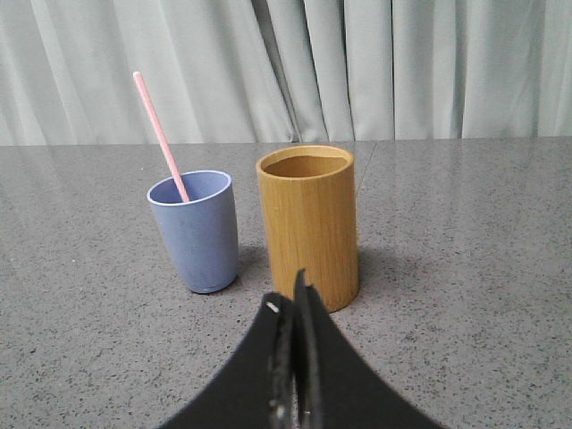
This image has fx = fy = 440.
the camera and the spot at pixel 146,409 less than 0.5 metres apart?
yes
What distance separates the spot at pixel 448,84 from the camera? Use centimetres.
Maybe 72.6 centimetres.
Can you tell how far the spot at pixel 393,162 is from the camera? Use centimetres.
Roughly 69.1 centimetres from the viewpoint.
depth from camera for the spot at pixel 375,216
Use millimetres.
Roughly 538 millimetres from the viewpoint.
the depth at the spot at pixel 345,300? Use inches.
It's 15.4 inches away.
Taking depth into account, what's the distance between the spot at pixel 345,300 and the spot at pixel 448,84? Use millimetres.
Best guess: 489 millimetres.
